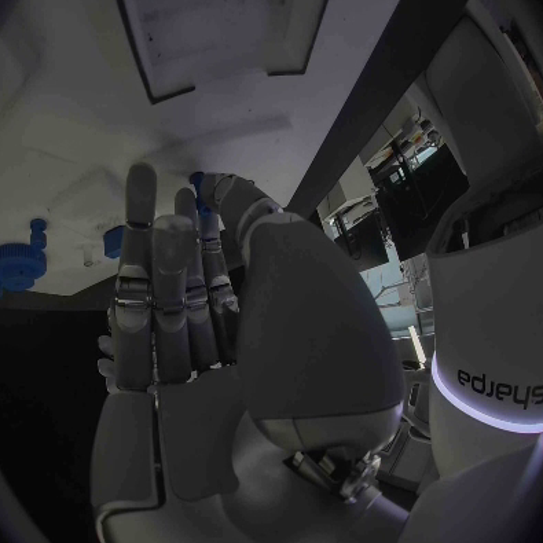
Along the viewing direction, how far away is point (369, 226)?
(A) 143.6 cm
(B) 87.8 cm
A
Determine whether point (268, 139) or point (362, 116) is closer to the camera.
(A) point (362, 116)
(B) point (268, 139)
B
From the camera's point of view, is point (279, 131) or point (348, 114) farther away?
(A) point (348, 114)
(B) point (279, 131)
A
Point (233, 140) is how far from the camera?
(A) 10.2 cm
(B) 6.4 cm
A
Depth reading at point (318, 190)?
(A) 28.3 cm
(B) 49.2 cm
A
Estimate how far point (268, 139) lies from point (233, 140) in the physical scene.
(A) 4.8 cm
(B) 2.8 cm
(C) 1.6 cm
B
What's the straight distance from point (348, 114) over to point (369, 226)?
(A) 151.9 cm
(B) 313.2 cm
A
